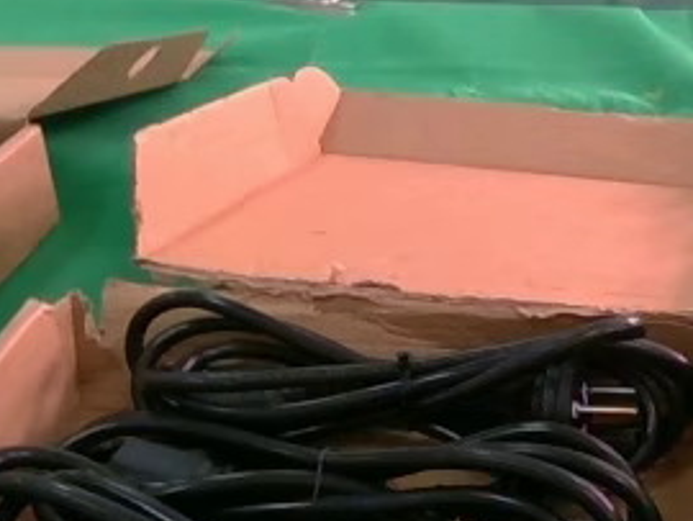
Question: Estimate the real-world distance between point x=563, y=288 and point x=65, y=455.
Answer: About 7.0 in

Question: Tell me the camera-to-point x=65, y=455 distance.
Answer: About 12.0 in

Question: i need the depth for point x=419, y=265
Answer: About 15.8 in

